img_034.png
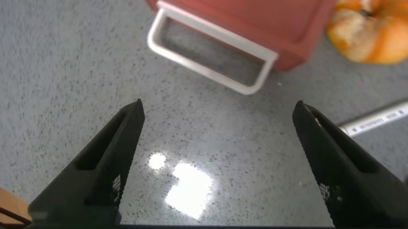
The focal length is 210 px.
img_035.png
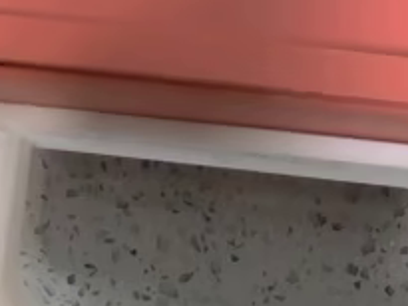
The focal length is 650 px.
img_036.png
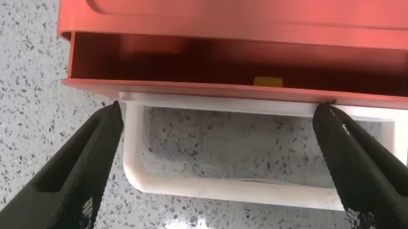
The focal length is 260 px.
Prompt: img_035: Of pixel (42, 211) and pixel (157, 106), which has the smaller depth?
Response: pixel (157, 106)

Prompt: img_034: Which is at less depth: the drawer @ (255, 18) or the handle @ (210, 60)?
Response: the drawer

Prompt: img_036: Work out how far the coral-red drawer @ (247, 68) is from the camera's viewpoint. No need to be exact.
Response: 17 centimeters

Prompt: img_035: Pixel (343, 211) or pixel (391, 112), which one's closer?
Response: pixel (391, 112)

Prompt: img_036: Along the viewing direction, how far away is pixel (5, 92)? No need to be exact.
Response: 19 centimeters

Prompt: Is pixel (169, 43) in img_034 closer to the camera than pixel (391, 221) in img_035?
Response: no

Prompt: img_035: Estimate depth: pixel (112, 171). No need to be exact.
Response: 18 centimeters

